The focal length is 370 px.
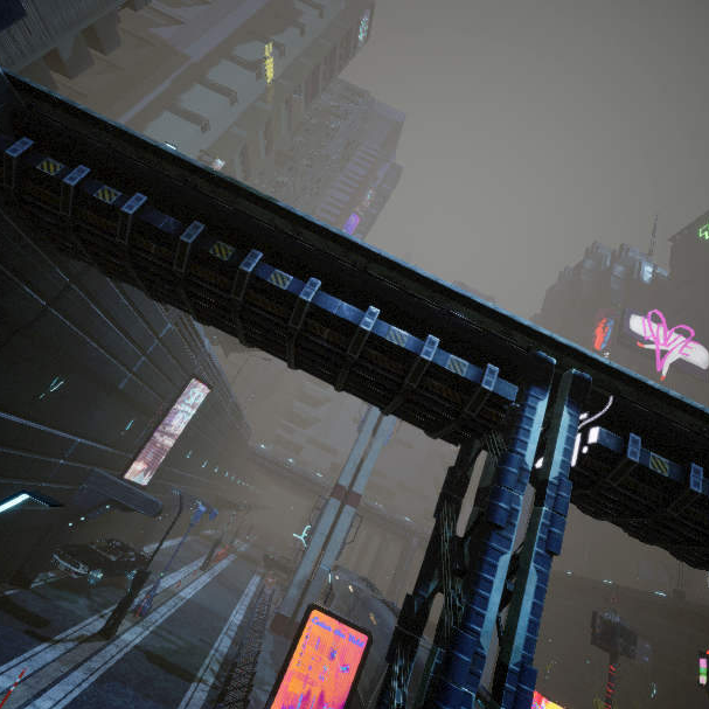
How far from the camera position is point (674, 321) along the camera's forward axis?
212 ft

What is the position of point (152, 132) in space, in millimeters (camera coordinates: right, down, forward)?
(-22295, -24497, 41534)

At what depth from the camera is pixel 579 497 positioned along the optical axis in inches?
337

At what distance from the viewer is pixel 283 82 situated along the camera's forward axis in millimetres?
52418

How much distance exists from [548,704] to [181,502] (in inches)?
1660

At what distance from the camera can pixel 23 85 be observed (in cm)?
794

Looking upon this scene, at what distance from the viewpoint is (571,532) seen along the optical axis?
6423 centimetres

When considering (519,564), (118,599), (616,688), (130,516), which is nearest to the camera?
(519,564)

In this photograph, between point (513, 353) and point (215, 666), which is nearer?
point (513, 353)

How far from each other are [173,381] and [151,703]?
44.3 feet

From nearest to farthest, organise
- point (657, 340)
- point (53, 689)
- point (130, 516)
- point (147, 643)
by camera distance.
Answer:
point (53, 689) < point (147, 643) < point (130, 516) < point (657, 340)

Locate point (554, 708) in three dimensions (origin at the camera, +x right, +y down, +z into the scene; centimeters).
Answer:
(1881, 3331, 3493)

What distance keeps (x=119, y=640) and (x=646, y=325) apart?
222 ft

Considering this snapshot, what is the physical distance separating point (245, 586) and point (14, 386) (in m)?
28.4

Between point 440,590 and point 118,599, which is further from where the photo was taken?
point 118,599

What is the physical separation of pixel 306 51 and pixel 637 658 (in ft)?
259

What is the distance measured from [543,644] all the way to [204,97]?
2854 inches

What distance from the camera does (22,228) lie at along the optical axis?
9512mm

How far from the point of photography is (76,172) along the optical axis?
7.73 metres

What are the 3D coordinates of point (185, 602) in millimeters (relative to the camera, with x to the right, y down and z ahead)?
(-10107, 14779, 22404)

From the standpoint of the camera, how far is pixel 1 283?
9444mm

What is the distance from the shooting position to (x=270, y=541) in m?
75.5

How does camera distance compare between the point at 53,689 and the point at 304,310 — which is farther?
the point at 53,689
